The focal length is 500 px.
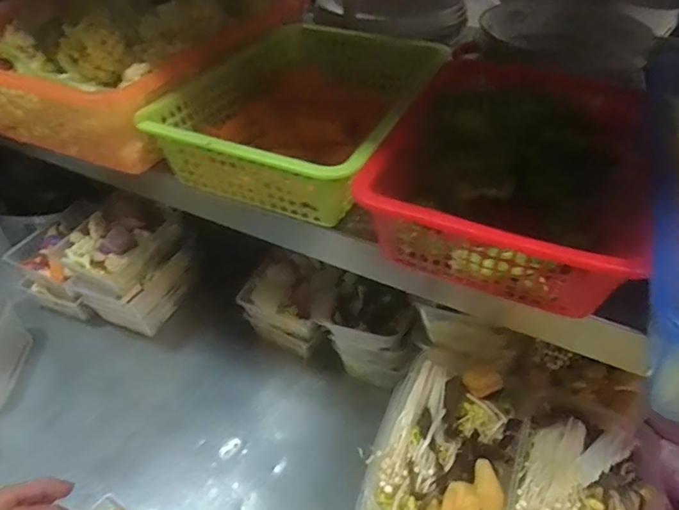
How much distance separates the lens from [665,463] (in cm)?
54.6

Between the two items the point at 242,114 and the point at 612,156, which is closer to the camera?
the point at 612,156

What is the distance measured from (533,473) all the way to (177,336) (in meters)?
0.542

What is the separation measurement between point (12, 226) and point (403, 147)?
0.671 meters

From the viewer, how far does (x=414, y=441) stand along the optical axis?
0.457m

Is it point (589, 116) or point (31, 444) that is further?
point (31, 444)

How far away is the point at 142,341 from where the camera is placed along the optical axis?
0.747 meters

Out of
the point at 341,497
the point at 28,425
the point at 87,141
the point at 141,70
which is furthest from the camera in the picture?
the point at 28,425

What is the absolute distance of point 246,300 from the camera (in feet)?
2.202

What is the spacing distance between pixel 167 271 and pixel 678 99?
0.632 m

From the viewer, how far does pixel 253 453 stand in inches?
23.73

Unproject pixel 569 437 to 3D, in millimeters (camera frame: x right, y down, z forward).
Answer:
(207, 165, 448)

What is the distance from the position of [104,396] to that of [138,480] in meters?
0.139

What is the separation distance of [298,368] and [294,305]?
0.111m

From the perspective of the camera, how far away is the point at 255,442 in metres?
0.613

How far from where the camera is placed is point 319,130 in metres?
0.483

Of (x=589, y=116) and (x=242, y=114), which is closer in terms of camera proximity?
(x=589, y=116)

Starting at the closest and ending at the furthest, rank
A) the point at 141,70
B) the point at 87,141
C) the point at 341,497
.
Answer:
the point at 141,70 → the point at 87,141 → the point at 341,497

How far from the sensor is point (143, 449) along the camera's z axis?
61.4 centimetres

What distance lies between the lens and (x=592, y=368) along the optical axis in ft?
1.692

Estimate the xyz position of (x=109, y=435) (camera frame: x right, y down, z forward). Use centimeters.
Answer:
(-29.1, 22.8, 62.8)

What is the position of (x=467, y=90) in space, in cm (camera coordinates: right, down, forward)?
(11.2, -14.3, 43.2)

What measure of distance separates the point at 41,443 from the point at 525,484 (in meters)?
0.556
